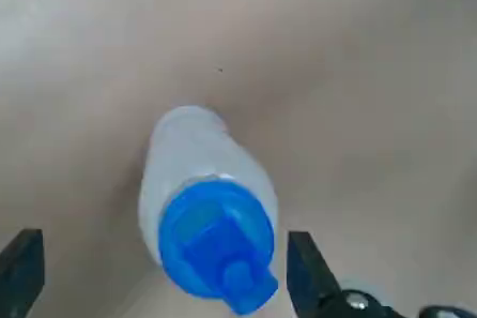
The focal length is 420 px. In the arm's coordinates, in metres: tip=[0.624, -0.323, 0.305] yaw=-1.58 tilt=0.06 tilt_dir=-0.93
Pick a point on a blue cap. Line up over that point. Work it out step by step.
Blue cap: pixel (215, 227)
Where the gripper would land: (171, 156)
Offset right in the picture ≈ 0.023 m
Offset up in the picture ≈ -0.021 m
Picture right, in the arm's axes = (cos(yaw), sin(yaw)) = (cos(-1.58), sin(-1.58)) = (-0.009, -1.000)
Picture up, in the arm's axes = (-sin(yaw), cos(yaw)) = (1.000, -0.009)
Move = offset right · picture right + offset up · picture up = 0.023 · (-0.009, -1.000) + (-0.021) · (1.000, -0.009) = (-0.021, -0.023) m
Target = tip + move = (0.624, -0.323) + (-0.021, -0.023) = (0.603, -0.346) m
Distance to move = √((-0.021)² + (-0.023)²) = 0.031 m
Lined up before the move (within 0.02 m)? 0.031 ≥ 0.02, so no
